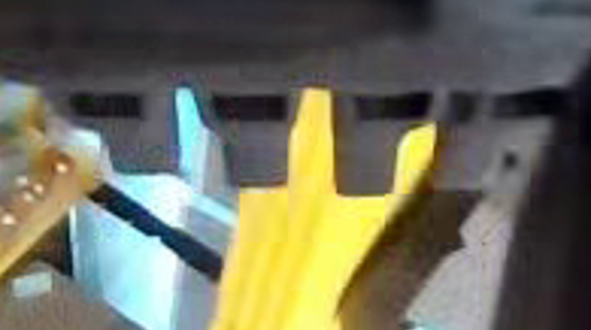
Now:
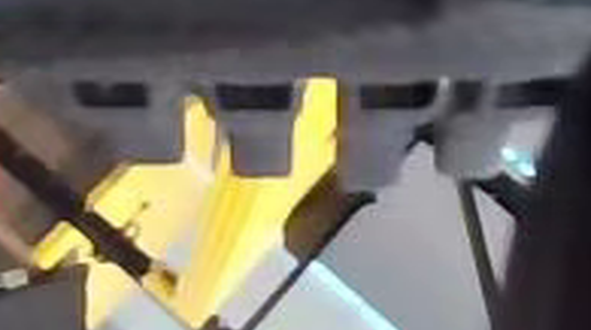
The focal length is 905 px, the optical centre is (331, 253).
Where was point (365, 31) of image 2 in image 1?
on the gripper
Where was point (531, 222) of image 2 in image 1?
on the gripper
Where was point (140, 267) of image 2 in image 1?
out of view
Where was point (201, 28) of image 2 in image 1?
on the gripper
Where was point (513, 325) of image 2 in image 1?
on the gripper
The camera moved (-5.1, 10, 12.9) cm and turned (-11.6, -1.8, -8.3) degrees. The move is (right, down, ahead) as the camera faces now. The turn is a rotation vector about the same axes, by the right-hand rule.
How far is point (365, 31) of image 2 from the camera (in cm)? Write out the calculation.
Match in image 1: it moves with the camera, so can't triangulate
Estimated depth ~ 6.4 cm
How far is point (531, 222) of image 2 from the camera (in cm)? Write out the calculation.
Match in image 1: it moves with the camera, so can't triangulate
Estimated depth ~ 6.0 cm
